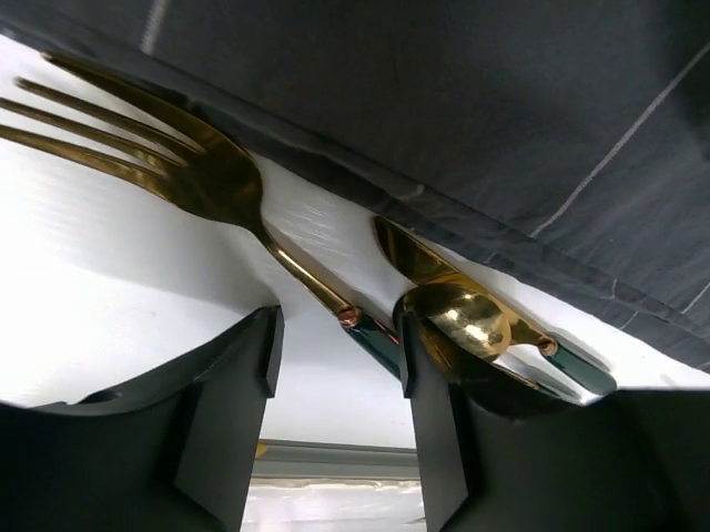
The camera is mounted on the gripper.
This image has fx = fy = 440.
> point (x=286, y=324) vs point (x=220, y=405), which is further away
Point (x=286, y=324) is the farther one.
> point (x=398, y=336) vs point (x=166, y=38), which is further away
Point (x=398, y=336) is the farther one.
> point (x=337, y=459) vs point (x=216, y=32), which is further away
Point (x=337, y=459) is the farther one.
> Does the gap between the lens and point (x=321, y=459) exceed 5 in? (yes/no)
yes
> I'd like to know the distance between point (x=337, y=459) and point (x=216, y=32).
About 10.2 in, straight-line.
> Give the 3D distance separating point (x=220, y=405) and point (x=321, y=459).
They're about 7.9 in apart.
